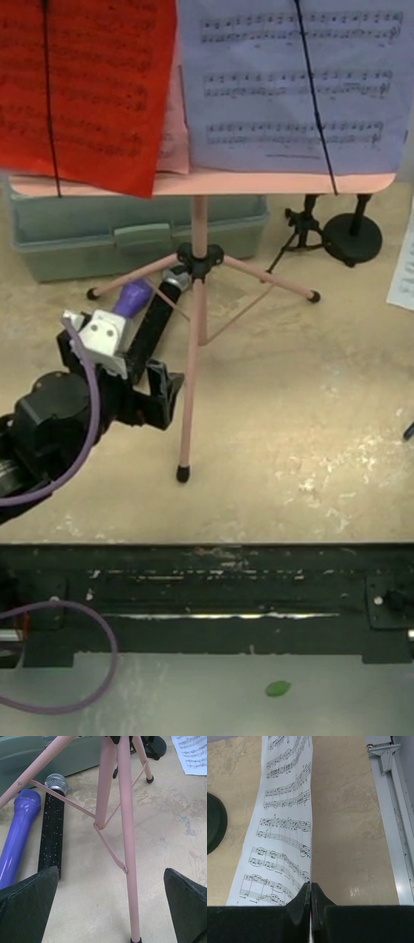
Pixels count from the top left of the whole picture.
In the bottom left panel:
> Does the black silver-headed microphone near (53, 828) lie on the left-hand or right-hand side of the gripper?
Left, I think.
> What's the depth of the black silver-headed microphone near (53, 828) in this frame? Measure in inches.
Roughly 13.7 in from the viewpoint.
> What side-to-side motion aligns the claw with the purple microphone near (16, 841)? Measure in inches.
It's 6.9 in left.
